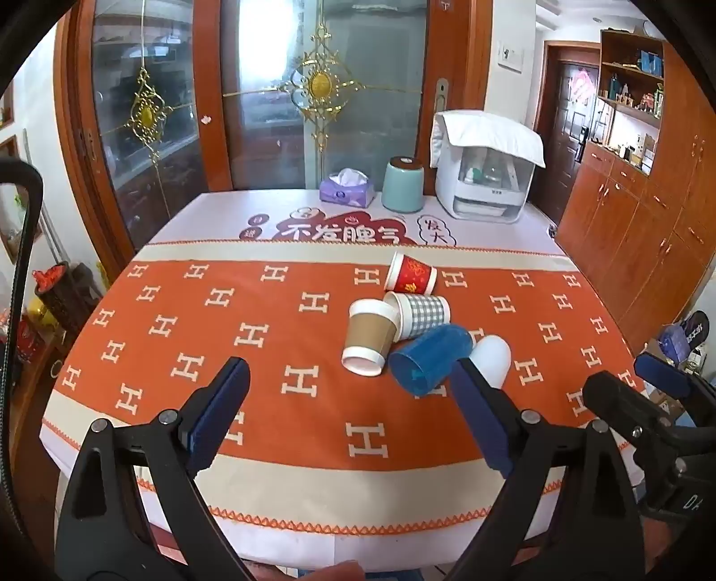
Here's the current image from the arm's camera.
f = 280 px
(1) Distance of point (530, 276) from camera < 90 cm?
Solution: Yes
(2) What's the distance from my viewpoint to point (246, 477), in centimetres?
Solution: ~24.1 cm
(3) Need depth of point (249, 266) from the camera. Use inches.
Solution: ~20.8 in
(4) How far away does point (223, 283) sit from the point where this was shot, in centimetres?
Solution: ~48.9 cm
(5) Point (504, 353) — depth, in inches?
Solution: ~13.0 in
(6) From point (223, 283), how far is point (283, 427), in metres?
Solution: ~0.305 m
